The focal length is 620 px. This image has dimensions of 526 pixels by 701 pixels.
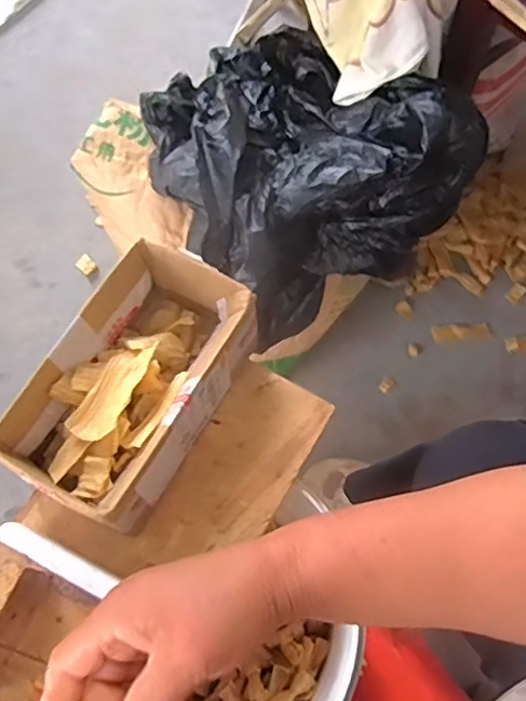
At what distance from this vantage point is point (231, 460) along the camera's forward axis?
54.0cm

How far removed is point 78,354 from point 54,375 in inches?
1.06

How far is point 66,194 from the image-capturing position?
1.12m

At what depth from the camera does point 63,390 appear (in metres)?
0.50

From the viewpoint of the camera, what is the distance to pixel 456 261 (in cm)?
104.7

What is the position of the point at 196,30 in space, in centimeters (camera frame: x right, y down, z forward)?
(-13.2, -63.3, 128.9)

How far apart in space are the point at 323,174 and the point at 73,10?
921 mm

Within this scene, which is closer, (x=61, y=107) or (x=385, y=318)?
(x=385, y=318)

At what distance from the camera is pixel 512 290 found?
1025 mm

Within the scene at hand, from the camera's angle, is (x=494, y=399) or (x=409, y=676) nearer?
(x=409, y=676)

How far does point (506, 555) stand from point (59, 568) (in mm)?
316

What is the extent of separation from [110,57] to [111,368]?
38.17 inches

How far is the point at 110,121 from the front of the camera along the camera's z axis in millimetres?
783

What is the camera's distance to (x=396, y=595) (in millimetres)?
318

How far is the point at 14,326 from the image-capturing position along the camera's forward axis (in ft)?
3.34

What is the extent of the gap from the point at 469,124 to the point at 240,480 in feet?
1.62

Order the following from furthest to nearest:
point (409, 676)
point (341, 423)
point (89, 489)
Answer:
point (341, 423)
point (409, 676)
point (89, 489)

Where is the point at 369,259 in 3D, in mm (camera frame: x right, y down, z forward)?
(126, -106, 733)

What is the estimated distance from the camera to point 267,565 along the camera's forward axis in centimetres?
31.6

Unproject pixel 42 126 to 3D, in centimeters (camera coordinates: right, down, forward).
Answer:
(-40.3, -40.8, 118.5)

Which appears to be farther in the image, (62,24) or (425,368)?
(62,24)

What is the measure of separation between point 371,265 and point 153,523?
0.39 meters

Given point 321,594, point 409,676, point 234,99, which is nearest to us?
point 321,594
